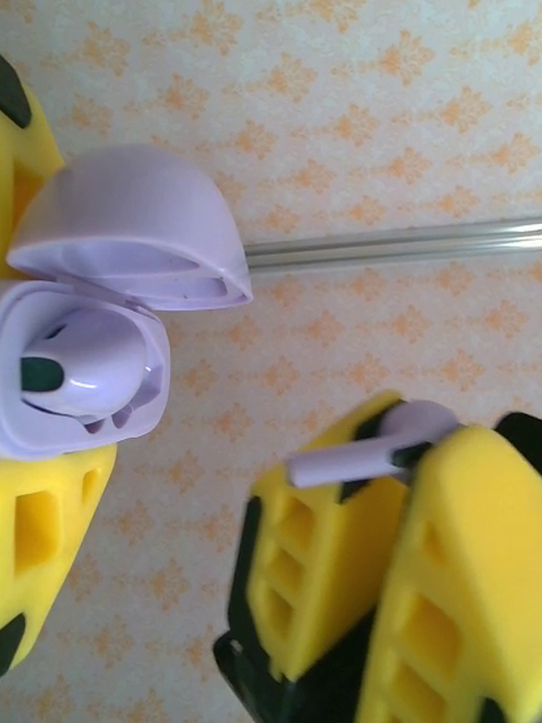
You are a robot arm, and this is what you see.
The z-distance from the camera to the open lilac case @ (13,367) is 5.2cm.
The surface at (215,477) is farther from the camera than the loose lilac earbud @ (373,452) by 60.8cm.
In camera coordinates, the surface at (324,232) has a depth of 77.1cm.
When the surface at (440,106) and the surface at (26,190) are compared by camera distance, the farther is the surface at (440,106).
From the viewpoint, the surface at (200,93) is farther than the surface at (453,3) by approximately 10.9cm.
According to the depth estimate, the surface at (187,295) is 8.2cm from the camera.
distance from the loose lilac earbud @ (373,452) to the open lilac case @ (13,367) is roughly 5.4cm
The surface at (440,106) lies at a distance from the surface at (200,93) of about 27.0cm.
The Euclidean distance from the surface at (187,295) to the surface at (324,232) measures 71.9cm.
